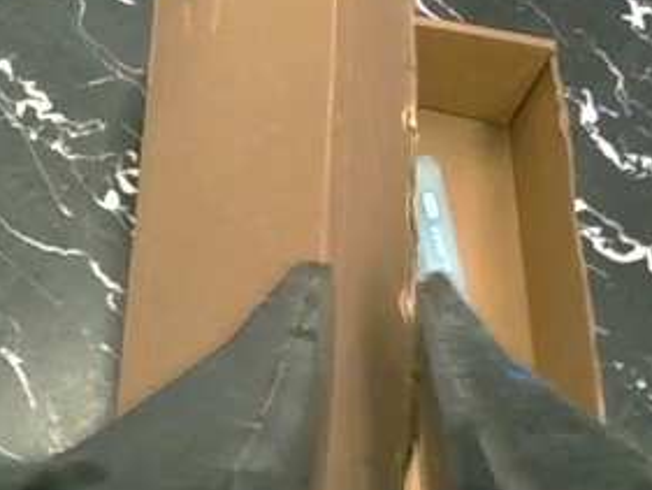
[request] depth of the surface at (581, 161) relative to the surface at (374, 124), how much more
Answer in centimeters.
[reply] 36.3 centimeters
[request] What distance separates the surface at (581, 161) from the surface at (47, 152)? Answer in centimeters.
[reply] 26.3 centimeters
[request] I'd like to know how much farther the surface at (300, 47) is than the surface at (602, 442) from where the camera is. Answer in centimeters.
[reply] 11.0 centimeters
